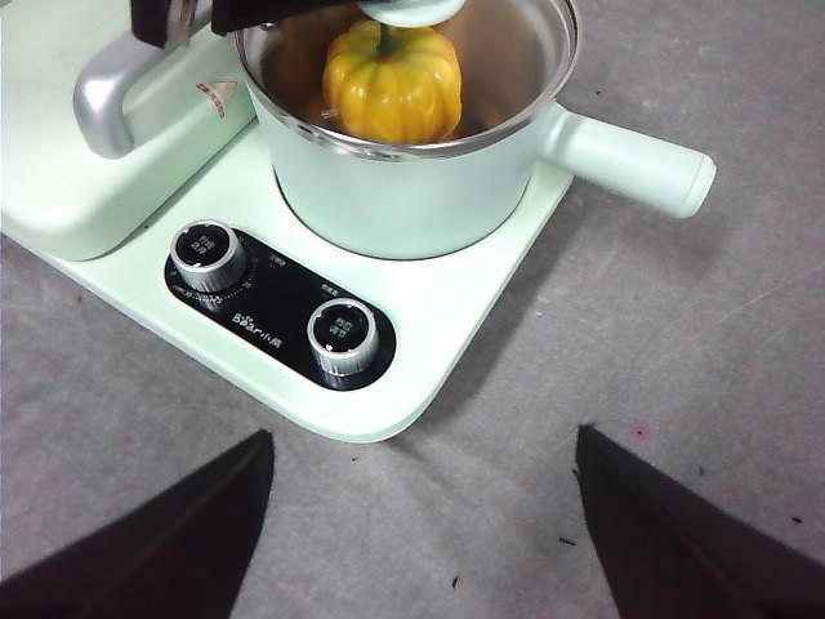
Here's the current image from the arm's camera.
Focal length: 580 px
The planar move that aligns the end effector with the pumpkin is 0.7 inches left and 2.9 inches up.
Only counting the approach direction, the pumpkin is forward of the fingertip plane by 9.1 inches.
